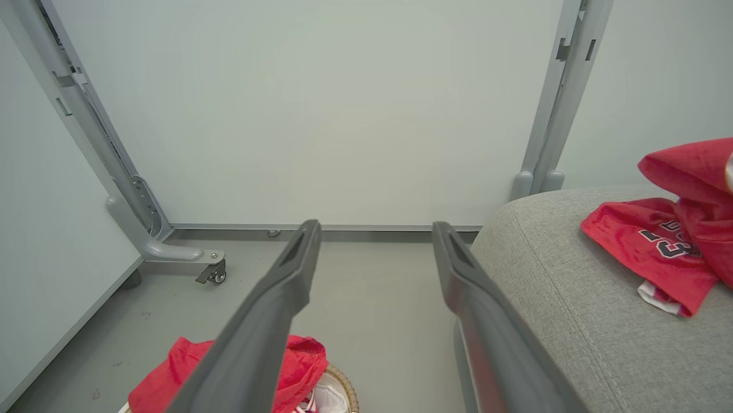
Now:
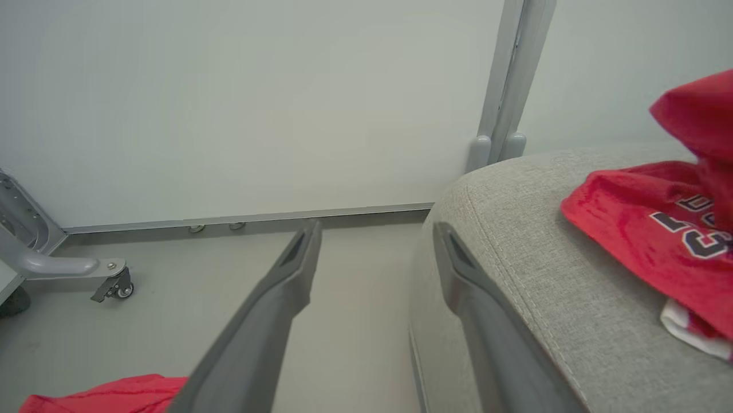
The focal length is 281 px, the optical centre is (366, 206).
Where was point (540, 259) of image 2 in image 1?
[564, 257]
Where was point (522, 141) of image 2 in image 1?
[560, 177]
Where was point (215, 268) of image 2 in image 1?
hidden
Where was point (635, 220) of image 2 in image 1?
[628, 234]
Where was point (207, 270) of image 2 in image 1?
hidden
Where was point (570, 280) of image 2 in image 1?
[583, 269]
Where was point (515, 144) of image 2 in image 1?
[554, 179]
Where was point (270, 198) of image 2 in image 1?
[340, 211]
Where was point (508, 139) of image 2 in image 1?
[548, 175]
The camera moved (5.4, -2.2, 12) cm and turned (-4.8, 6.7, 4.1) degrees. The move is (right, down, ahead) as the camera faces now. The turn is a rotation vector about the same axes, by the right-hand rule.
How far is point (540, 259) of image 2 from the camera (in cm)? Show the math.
Match in image 1: (564, 257)
Lens distortion: small
Without the rotation = (564, 257) rotated by (4.8, -6.7, -4.1) degrees = (519, 218)
Shift in y = 218 - 259 = -41 px
Pixels from centre = 218 - 206 = 12 px
Depth = (focal length * move down - pixels from centre * move ahead) / shift = (281 * (-2.2) - 12 * 12) / (-41) = (-618.2 - 144) / (-41) = -762.2 / (-41) = 18.6 cm
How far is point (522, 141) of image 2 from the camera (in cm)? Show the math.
Match in image 1: (560, 177)
Lens distortion: small
Without the rotation = (560, 177) rotated by (4.8, -6.7, -4.1) degrees = (514, 144)
Shift in x = 514 - 522 = -8 px, too small to triangulate
Depth by eye ~ 54.6 cm
